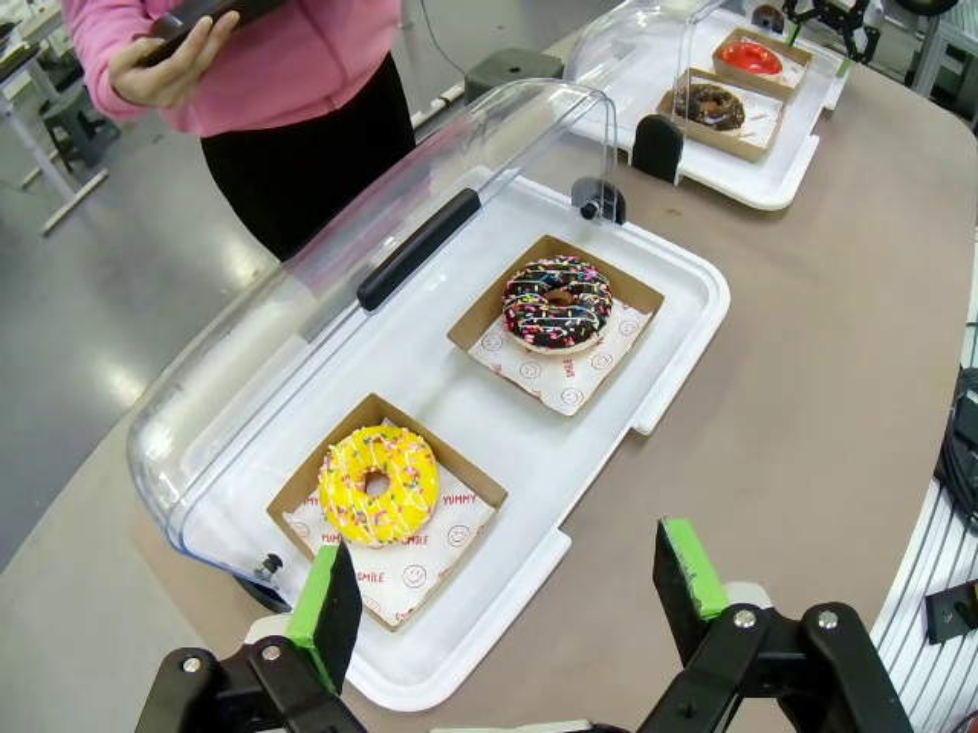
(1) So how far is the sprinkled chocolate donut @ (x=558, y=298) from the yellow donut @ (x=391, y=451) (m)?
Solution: About 0.185 m
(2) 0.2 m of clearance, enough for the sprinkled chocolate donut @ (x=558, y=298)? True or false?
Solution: True
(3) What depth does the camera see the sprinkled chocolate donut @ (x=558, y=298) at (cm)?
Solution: About 45.6 cm
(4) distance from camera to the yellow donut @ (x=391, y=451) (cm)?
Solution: About 40.8 cm
